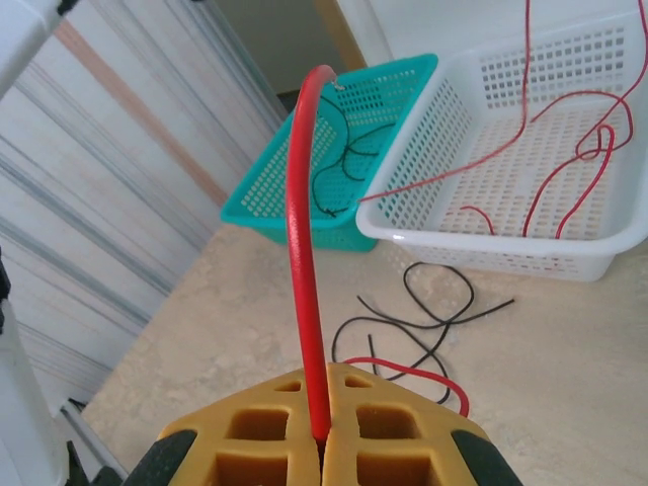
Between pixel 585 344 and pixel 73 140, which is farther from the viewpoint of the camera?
pixel 73 140

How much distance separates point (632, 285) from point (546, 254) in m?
0.123

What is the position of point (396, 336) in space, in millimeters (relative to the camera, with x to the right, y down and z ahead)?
(85, 109, 452)

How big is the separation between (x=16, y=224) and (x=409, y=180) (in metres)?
0.609

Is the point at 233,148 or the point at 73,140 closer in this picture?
the point at 73,140

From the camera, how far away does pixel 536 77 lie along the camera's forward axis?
1.754 ft

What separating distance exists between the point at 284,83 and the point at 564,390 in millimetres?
3215

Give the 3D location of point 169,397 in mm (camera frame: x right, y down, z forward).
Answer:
(-221, 228, 576)

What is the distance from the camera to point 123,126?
2.386ft

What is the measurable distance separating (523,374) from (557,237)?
15.1cm

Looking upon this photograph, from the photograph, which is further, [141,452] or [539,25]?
[539,25]

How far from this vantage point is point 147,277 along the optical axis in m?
0.788

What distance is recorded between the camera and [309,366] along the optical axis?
64 millimetres

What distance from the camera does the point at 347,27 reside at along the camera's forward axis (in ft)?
2.529

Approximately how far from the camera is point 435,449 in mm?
59

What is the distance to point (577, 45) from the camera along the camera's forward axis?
1.601 ft

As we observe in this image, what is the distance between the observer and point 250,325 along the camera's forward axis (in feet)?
1.919

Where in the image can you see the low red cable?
(296, 233)
